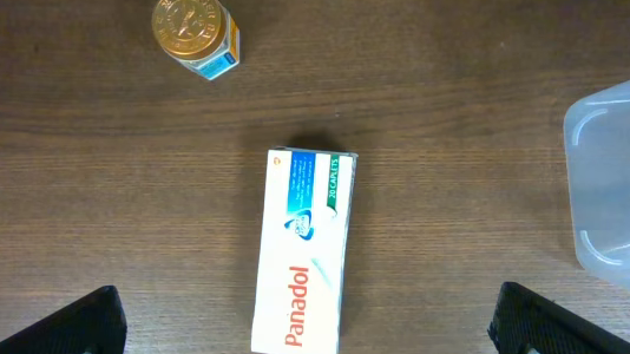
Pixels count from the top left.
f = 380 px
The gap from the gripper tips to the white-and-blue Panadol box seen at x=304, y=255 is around 12.7 cm.
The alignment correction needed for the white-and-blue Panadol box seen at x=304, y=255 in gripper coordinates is 0.4 cm left and 6.9 cm down.
